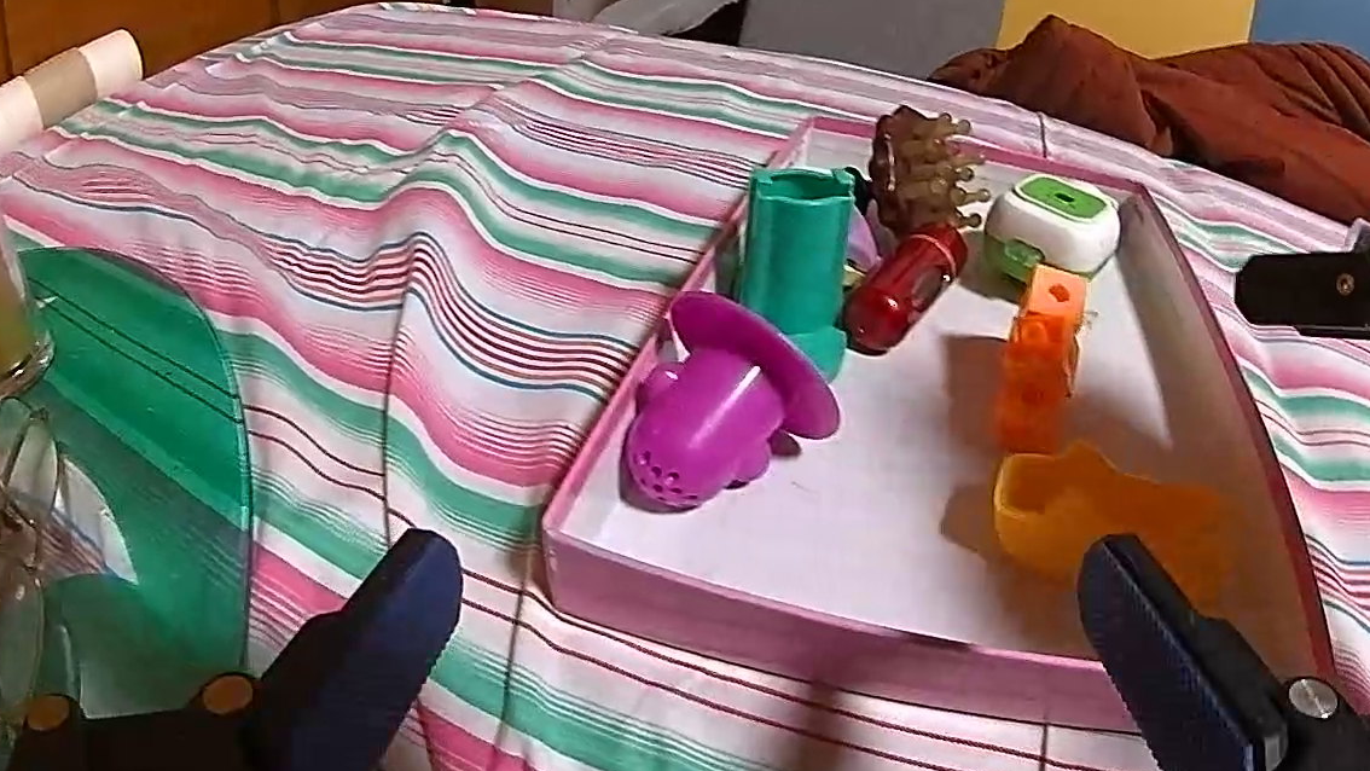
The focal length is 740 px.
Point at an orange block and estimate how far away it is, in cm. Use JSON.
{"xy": [1041, 360], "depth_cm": 22.0}
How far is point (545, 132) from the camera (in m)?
0.410
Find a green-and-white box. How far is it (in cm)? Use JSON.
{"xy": [1054, 227], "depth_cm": 27.8}
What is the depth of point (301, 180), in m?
0.339
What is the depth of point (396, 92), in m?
0.463
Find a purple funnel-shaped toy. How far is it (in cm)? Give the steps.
Position in the image: (721, 409)
Edge pixels: (695, 509), (772, 325)
Size in the image = √((772 − 695)² + (509 − 325)²) = 199 px
True size ≈ 5.1 cm
Depth = focal length × true size ÷ size in the image = 740 × 5.1 ÷ 199 = 19.0 cm
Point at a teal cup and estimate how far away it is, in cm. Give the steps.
Position in the image: (800, 258)
Edge pixels: (738, 265), (846, 275)
Size in the image = √((846 − 738)² + (275 − 265)²) = 108 px
True size ≈ 3.7 cm
Depth = focal length × true size ÷ size in the image = 740 × 3.7 ÷ 108 = 25.4 cm
